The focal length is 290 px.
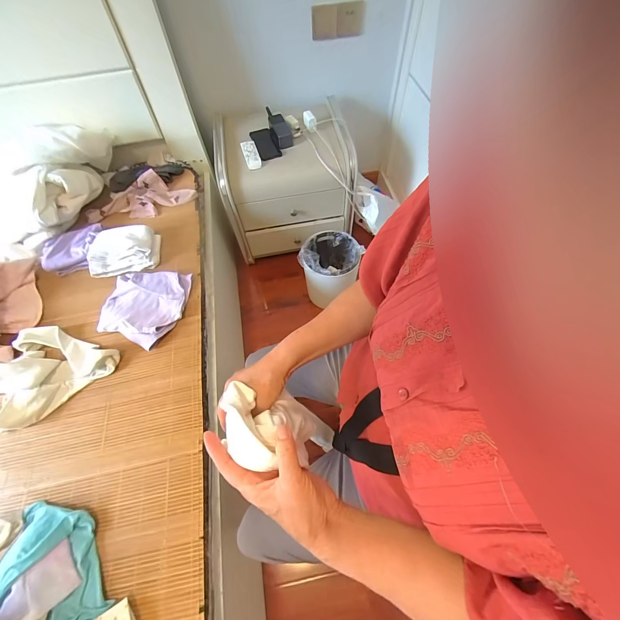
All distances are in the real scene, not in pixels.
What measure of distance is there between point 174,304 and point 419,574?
74.4 centimetres

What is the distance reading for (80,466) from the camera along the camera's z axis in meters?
0.626

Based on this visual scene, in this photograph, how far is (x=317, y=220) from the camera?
1195 mm

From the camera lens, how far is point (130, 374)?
72.3cm

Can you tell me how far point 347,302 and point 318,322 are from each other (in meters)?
0.053

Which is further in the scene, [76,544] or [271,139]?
[271,139]

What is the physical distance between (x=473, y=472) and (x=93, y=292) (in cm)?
101.9

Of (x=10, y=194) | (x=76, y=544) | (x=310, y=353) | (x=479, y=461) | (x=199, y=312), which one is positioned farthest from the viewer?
(x=10, y=194)

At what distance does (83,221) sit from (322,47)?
107.0cm

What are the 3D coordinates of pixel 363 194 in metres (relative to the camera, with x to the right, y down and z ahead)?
(0.204, -0.442, 1.132)

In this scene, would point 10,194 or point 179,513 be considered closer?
point 179,513

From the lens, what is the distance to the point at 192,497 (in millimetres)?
581

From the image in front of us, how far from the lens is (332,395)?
60.9cm

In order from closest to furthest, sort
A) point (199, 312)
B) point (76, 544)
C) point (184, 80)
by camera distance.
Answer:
point (76, 544) → point (199, 312) → point (184, 80)

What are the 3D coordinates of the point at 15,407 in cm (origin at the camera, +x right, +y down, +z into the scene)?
(-64.0, 21.1, 64.0)

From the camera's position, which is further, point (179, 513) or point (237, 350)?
point (237, 350)

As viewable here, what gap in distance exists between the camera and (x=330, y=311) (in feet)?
1.413

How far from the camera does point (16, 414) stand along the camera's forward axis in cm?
64.2

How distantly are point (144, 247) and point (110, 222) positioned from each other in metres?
0.283

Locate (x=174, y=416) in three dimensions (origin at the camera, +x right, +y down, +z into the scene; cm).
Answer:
(-30.4, 23.9, 66.1)

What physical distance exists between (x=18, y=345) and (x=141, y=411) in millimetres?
366

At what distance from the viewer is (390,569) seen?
0.282m

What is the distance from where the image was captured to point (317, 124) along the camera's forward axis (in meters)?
1.105
